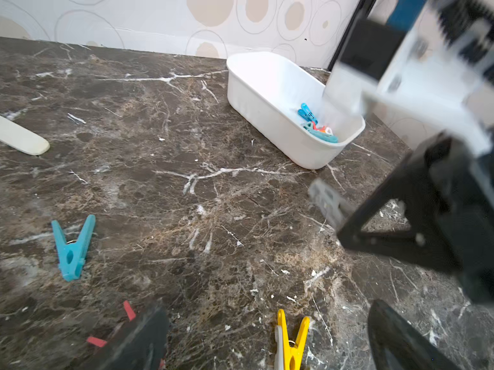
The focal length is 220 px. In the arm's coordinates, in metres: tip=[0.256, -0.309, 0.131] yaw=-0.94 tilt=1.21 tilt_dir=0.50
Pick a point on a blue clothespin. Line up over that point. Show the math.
Blue clothespin: at (72, 247)
Going straight down, the gripper lands at: (220, 351)
Error right in the picture ≈ -0.138 m
Error up in the picture ≈ 0.064 m
Picture right, in the arm's axes = (cos(yaw), sin(yaw)) = (cos(-0.94), sin(-0.94)) = (0.590, -0.808)
Picture up, in the arm's axes = (-sin(yaw), cos(yaw)) = (0.808, 0.590)
Move = error right × picture right + error up × picture up = -0.138 × (0.590, -0.808) + 0.064 × (0.808, 0.590) = (-0.030, 0.149) m
New position = tip + move = (0.256, -0.309) + (-0.030, 0.149) = (0.226, -0.160) m
Distance to move = √((-0.030)² + 0.149²) = 0.152 m
Lined up to begin with (within 0.02 m)? 0.152 ≥ 0.02, so no
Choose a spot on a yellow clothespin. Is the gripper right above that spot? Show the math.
Yellow clothespin: at (290, 345)
Going straight down, the gripper lands at: (220, 351)
Error right in the picture ≈ 0.065 m
Error up in the picture ≈ 0.006 m
Picture right, in the arm's axes = (cos(yaw), sin(yaw)) = (cos(-0.94), sin(-0.94)) = (0.590, -0.808)
Picture up, in the arm's axes = (-sin(yaw), cos(yaw)) = (0.808, 0.590)
Move = error right × picture right + error up × picture up = 0.065 × (0.590, -0.808) + 0.006 × (0.808, 0.590) = (0.043, -0.049) m
New position = tip + move = (0.256, -0.309) + (0.043, -0.049) = (0.299, -0.358) m
Distance to move = √(0.043² + (-0.049)²) = 0.065 m
Lined up (within 0.02 m)? 0.065 ≥ 0.02, so no
